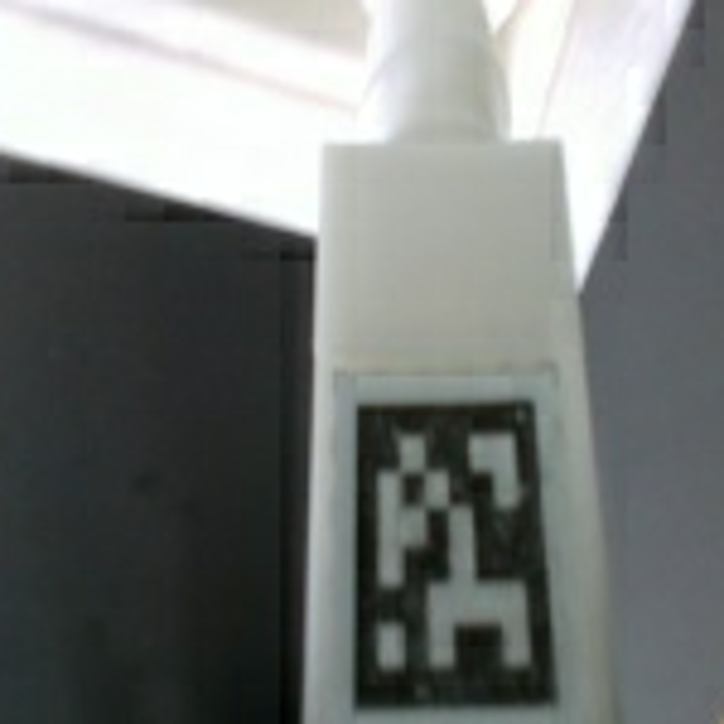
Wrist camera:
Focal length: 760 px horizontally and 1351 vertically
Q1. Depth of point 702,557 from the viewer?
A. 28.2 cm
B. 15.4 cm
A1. A. 28.2 cm

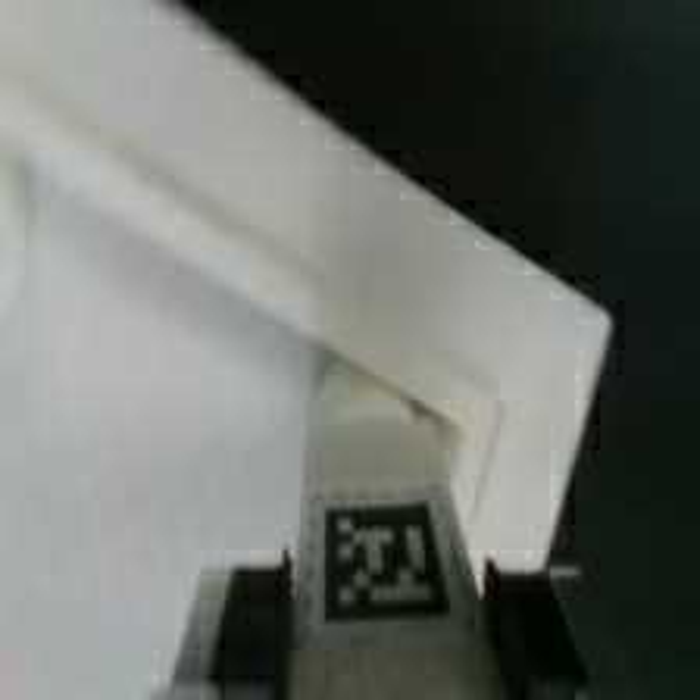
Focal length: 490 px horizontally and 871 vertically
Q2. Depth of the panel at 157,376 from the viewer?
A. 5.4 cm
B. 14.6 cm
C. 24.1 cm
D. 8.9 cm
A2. B. 14.6 cm

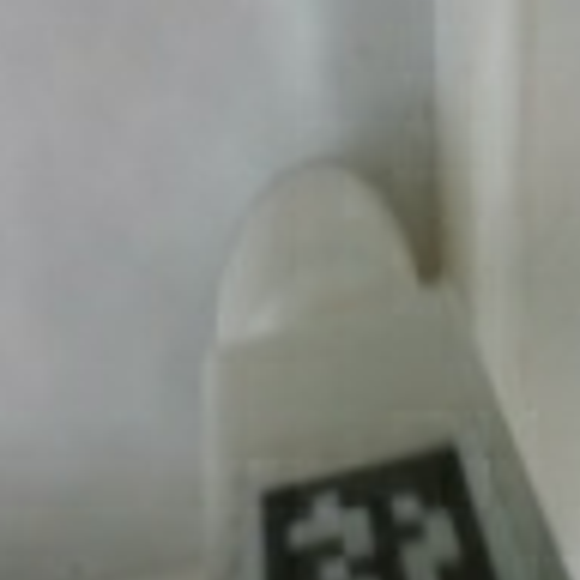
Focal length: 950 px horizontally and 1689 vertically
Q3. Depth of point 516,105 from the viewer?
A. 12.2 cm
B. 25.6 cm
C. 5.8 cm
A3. A. 12.2 cm

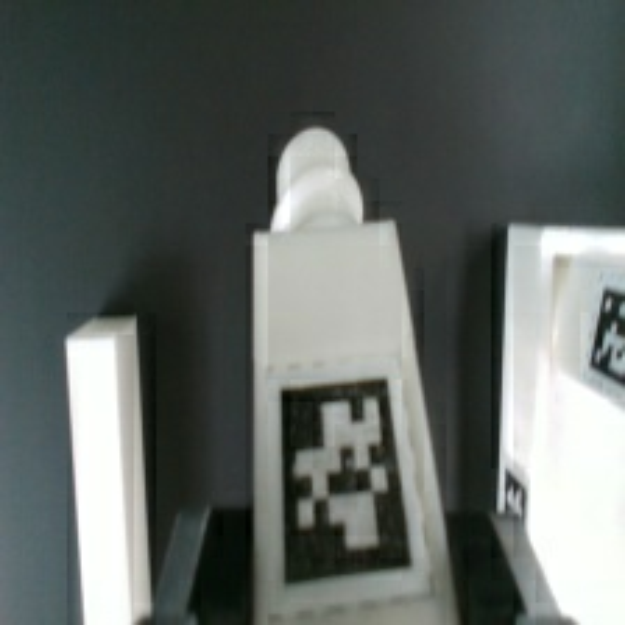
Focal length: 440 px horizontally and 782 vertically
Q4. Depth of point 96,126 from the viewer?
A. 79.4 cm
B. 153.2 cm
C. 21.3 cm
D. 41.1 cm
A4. C. 21.3 cm

